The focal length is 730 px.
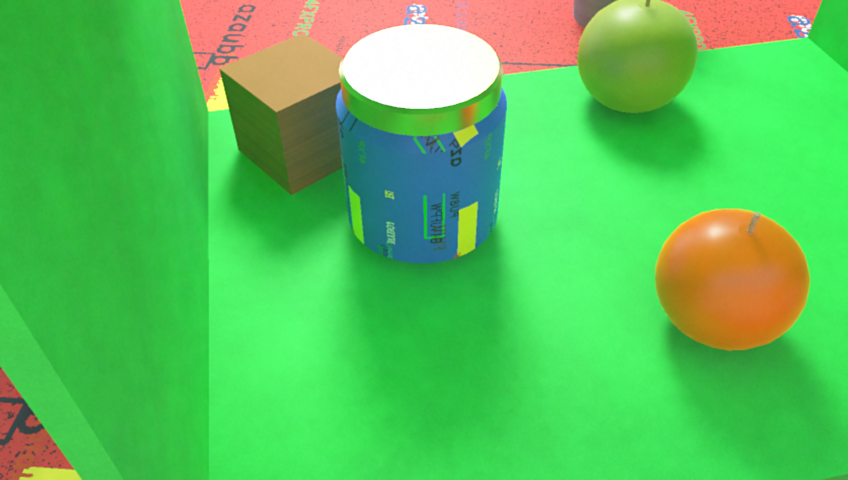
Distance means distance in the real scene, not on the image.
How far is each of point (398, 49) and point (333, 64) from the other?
7.5 cm

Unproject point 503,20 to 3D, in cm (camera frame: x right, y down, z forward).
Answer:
(6.2, -17.2, 57.0)

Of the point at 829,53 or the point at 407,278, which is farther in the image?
the point at 829,53

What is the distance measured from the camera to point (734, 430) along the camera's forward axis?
30.4 cm

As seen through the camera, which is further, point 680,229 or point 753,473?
point 680,229

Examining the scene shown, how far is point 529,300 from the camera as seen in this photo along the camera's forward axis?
1.166ft

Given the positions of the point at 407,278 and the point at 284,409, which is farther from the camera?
the point at 407,278

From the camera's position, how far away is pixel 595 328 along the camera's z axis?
1.125ft

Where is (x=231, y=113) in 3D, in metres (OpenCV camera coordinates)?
(-0.112, -0.073, 0.421)

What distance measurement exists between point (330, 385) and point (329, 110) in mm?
155

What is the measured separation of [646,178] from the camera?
1.377ft

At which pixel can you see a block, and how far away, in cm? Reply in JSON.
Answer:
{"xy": [287, 110], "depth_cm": 37.6}

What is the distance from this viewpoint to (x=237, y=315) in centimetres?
35.0

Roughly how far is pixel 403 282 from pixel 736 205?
0.19 m

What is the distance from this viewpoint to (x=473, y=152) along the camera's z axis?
0.33 meters

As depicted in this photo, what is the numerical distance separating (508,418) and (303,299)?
0.382 ft

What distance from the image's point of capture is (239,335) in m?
0.34

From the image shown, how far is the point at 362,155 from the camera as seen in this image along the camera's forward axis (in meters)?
0.33
